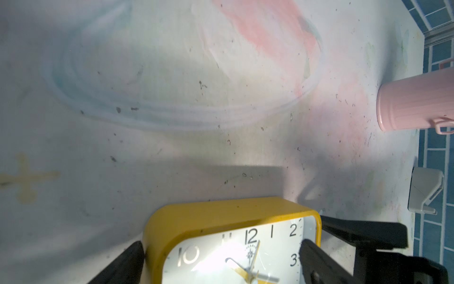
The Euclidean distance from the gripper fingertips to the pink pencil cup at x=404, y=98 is 39 cm.
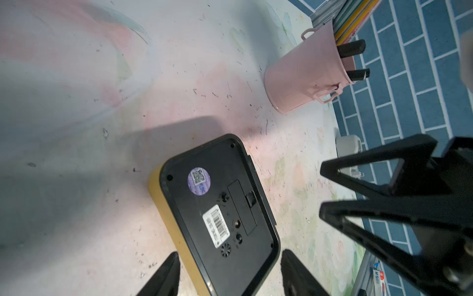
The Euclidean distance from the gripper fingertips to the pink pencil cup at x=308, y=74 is 25 cm.
